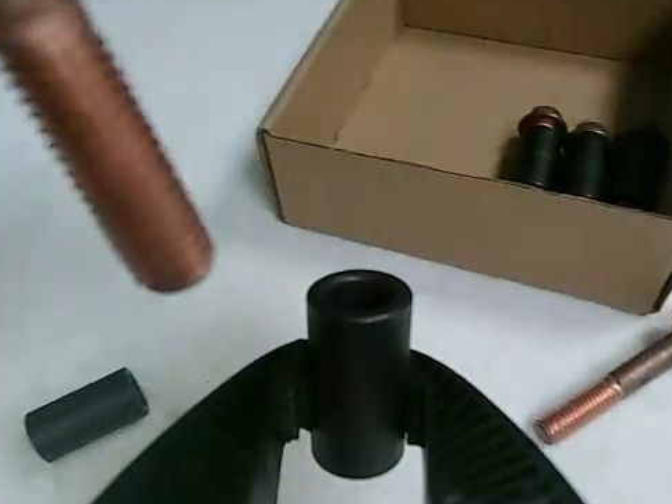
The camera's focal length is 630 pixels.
Taking 30cm as the threshold, is the black sleeve at x=357, y=366 beyond it from the camera?
A. Yes B. No
B
Please report the distance between the lens and the loose sleeve at x=85, y=412.
A. 41.8cm B. 174.7cm C. 85.5cm D. 20.5cm
D
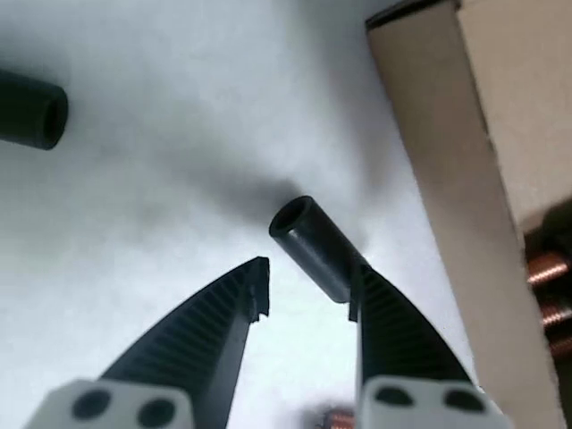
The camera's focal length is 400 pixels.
Taking 4.6cm as the threshold, is the cardboard box at x=464, y=178 beyond it from the camera?
A. No B. Yes
B
Please report the distance between the lens and the spot at pixel x=214, y=309.
A. 4.9cm B. 22.0cm C. 10.3cm D. 2.3cm
C
